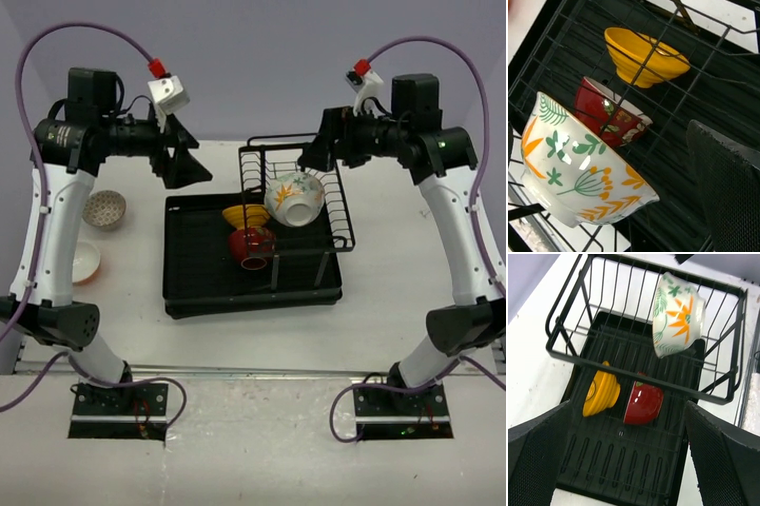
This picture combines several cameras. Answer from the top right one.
A ruler laid along the flowered bowl near <580, 164> would read about 0.090 m.
The distance between the camera and the flowered bowl near <580, 164> comes out to 0.184 m.
